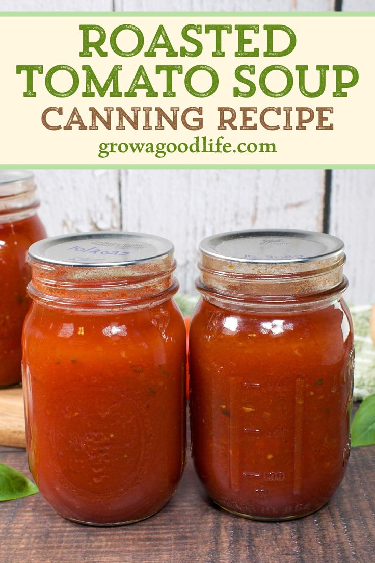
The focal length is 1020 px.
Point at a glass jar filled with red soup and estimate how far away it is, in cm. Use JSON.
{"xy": [106, 376], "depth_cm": 47.2}
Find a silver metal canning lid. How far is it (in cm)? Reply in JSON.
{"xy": [271, 262], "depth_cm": 46.6}
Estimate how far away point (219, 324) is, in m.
0.48
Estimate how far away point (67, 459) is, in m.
0.49
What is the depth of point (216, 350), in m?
0.48
